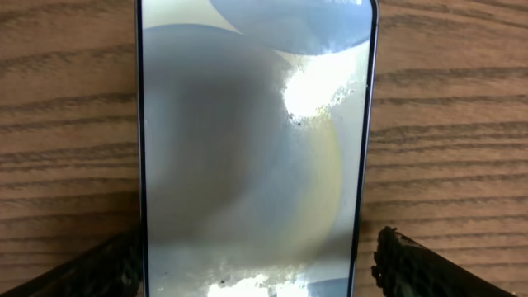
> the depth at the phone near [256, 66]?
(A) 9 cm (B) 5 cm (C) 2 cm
A
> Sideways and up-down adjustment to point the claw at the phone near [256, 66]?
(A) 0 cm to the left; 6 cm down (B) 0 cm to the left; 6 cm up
B
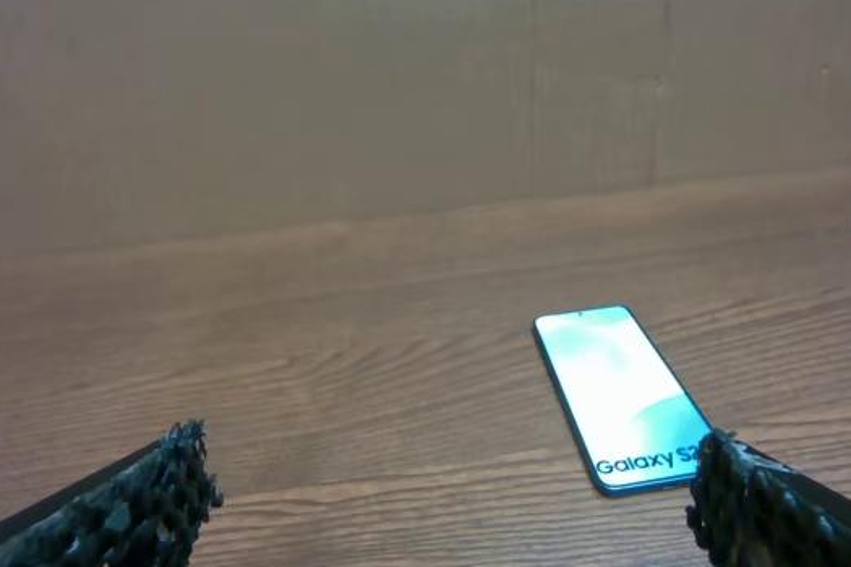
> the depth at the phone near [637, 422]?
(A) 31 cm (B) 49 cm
A
